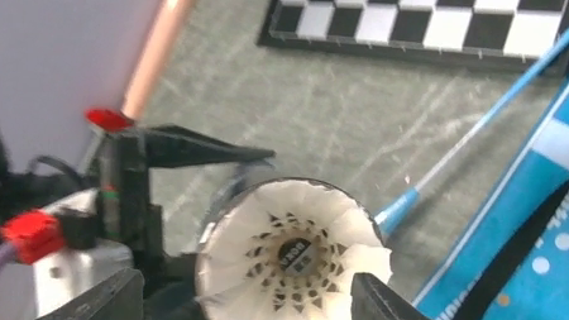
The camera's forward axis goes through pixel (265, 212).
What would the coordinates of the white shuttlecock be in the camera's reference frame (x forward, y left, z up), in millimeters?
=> (208, -9, -11)
